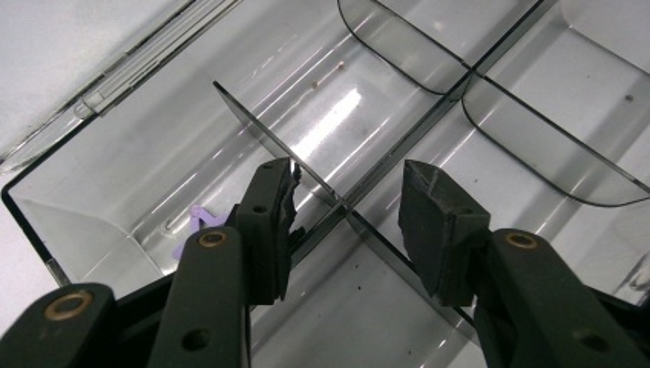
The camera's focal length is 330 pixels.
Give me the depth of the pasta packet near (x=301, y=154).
I can't answer that: there isn't a pasta packet in the photo.
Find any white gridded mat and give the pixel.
I don't see the white gridded mat anywhere in the frame.
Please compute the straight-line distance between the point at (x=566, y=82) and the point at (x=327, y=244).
In the real scene, the point at (x=566, y=82) and the point at (x=327, y=244) are separated by 0.111 metres, point to point.
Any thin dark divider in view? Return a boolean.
True
